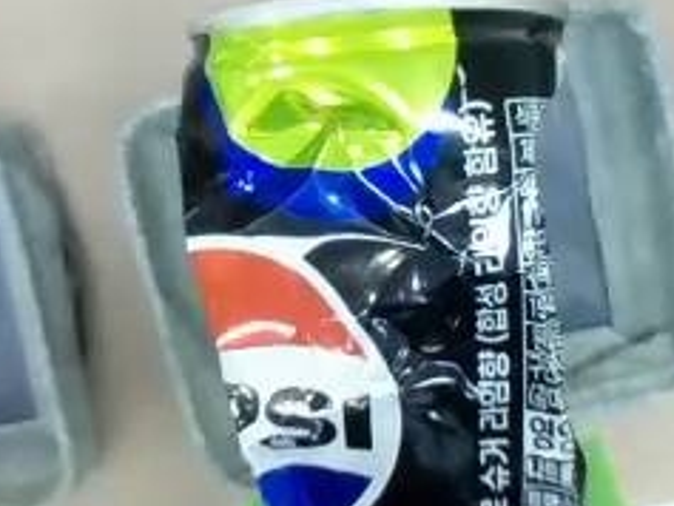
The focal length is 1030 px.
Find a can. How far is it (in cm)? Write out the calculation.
Position in the image: (359, 132)
Opposite edges: (228, 400), (560, 385)
Size in the image = √((560 - 228)² + (400 - 385)²) = 332 px
Actual size ≈ 4.0 cm
Distance from the camera = focal length × actual size / size in the image = 1030 × 4.0 / 332 = 12.4 cm
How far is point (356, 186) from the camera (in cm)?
11.6
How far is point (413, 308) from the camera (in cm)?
11.7
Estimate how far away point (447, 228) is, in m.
0.117
